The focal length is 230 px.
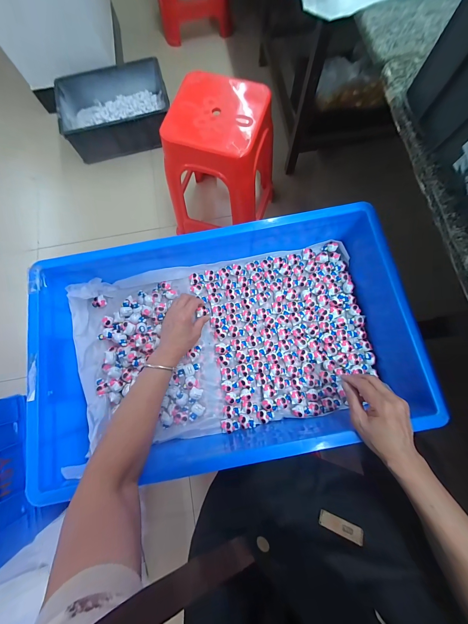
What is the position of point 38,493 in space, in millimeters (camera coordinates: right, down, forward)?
(-291, 270, 343)

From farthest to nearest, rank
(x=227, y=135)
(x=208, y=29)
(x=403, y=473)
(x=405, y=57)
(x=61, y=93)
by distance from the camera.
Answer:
(x=208, y=29), (x=61, y=93), (x=227, y=135), (x=405, y=57), (x=403, y=473)

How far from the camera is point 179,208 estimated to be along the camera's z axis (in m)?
0.92

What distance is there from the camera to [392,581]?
307mm

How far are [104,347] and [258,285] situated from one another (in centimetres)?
36.6

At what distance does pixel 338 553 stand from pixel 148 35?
2.40 m

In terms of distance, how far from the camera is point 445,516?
0.885ft

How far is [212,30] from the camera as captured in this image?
4.520 ft

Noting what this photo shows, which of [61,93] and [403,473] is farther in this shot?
[61,93]

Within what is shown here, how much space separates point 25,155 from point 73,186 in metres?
0.28

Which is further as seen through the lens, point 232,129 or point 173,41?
point 173,41

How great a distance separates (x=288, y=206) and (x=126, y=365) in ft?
3.78

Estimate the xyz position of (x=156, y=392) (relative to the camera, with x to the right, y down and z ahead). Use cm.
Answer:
(-12.5, 13.1, 37.1)

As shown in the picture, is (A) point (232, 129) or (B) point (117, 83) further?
(B) point (117, 83)

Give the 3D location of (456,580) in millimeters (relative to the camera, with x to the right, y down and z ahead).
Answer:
(250, 302, 258)

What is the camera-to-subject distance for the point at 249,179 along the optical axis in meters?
0.74

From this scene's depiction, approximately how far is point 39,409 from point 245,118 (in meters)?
0.86

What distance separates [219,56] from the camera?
1.40 m

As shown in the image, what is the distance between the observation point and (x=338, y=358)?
1.526 ft

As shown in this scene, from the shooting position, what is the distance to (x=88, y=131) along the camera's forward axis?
1105 mm

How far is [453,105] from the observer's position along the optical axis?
28.7cm

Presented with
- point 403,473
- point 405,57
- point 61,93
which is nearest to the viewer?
point 403,473

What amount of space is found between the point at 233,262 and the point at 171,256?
0.14 metres
